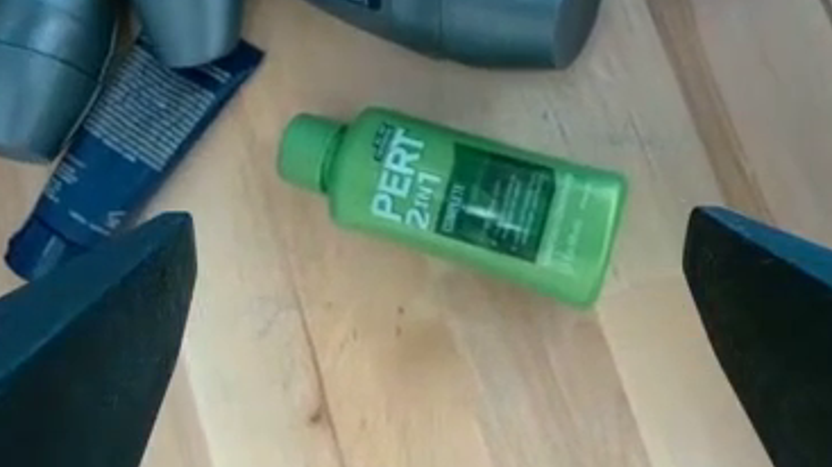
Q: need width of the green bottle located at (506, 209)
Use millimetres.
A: 34
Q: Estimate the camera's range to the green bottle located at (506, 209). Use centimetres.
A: 19.7
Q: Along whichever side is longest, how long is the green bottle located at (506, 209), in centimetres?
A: 9.8
